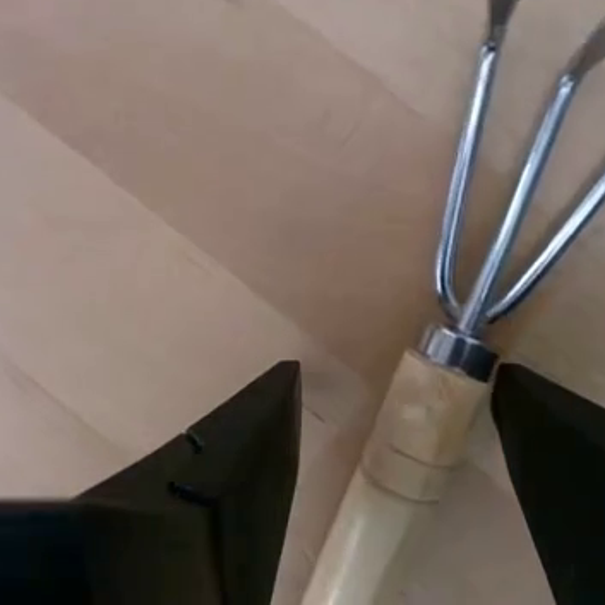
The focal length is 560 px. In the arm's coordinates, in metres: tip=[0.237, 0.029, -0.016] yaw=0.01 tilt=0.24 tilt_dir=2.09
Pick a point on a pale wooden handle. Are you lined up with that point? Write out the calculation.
Pale wooden handle: at (412, 451)
Going straight down, the gripper lands at: (407, 388)
Gap right in the image ≈ 0.001 m
Gap up in the image ≈ -0.007 m
Image right, in the arm's axes = (cos(yaw), sin(yaw)) = (cos(0.01), sin(0.01)) = (1.000, 0.010)
Image up, in the arm's axes = (-sin(yaw), cos(yaw)) = (-0.010, 1.000)
Move = gap right × image right + gap up × image up = 0.001 × (1.000, 0.010) + (-0.007) × (-0.010, 1.000) = (0.001, -0.007) m
New position = tip + move = (0.237, 0.029) + (0.001, -0.007) = (0.238, 0.022) m
Distance to move = √(0.001² + (-0.007)²) = 0.007 m
Lined up (within 0.02 m)? 0.007 < 0.02, so yes
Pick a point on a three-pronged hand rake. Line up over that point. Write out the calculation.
Three-pronged hand rake: at (528, 179)
Going straight down, the gripper lands at: (407, 388)
Gap right in the image ≈ 0.019 m
Gap up in the image ≈ 0.041 m
Image right, in the arm's axes = (cos(yaw), sin(yaw)) = (cos(0.01), sin(0.01)) = (1.000, 0.010)
Image up, in the arm's axes = (-sin(yaw), cos(yaw)) = (-0.010, 1.000)
Move = gap right × image right + gap up × image up = 0.019 × (1.000, 0.010) + 0.041 × (-0.010, 1.000) = (0.019, 0.041) m
New position = tip + move = (0.237, 0.029) + (0.019, 0.041) = (0.256, 0.070) m
Distance to move = √(0.019² + 0.041²) = 0.045 m
Lined up before the move (within 0.02 m)? 0.045 ≥ 0.02, so no
